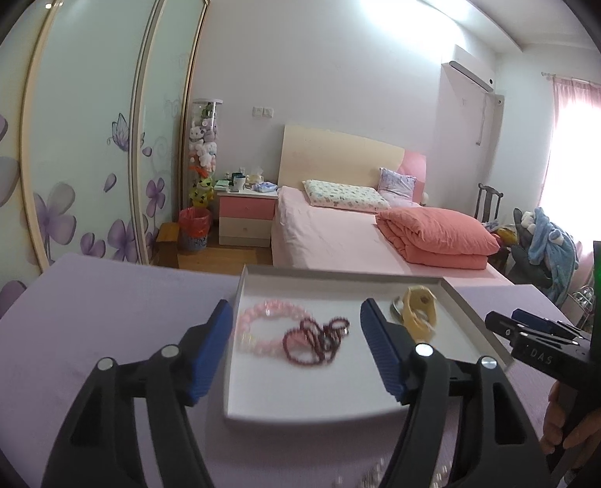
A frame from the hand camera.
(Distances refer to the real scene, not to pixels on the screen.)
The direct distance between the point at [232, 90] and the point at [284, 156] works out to 77 cm.
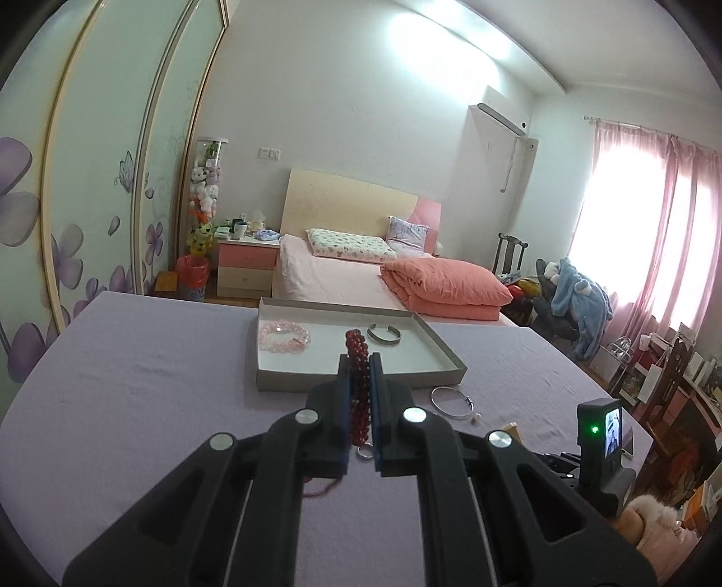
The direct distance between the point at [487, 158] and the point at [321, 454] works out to 328 cm.
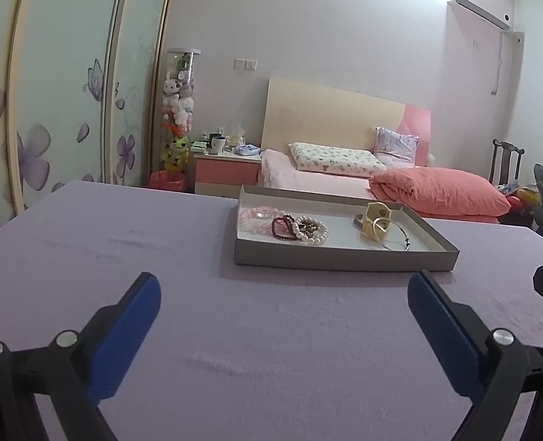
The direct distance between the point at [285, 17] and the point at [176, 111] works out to 112 cm.
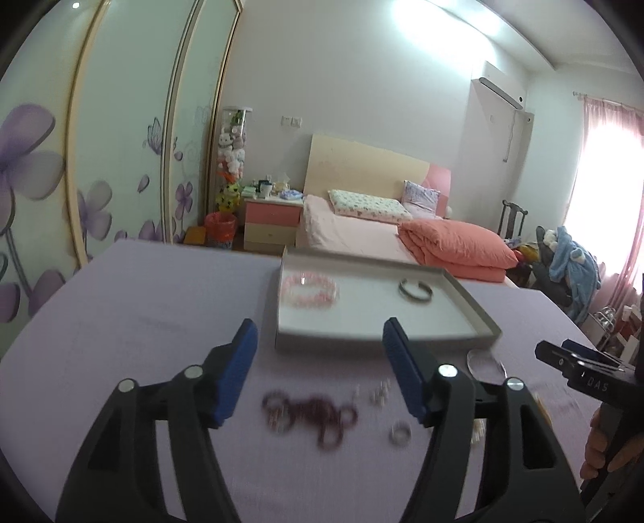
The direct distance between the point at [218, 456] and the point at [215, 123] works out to 229 cm.
